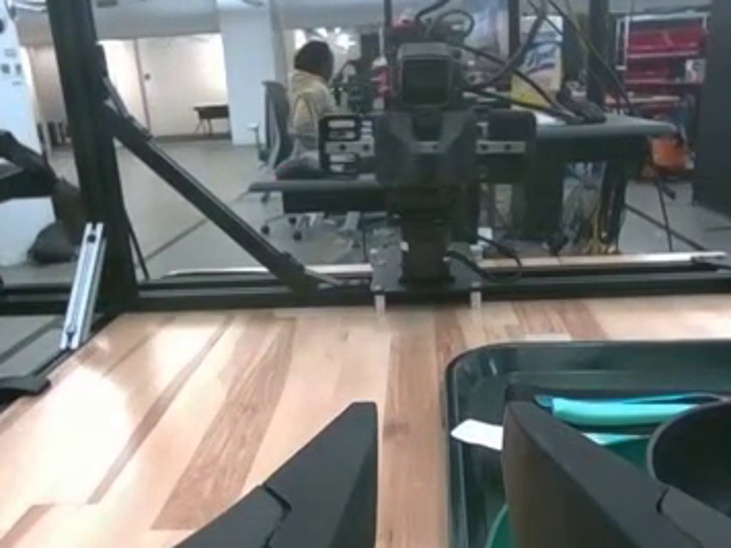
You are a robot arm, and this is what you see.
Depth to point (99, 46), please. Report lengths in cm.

71.3 cm

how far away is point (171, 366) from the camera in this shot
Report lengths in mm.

627 mm

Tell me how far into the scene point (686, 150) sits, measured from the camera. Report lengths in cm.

510.1 cm

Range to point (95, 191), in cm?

74.8 cm

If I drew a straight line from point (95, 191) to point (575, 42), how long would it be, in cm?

115.1 cm

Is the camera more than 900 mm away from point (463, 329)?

no

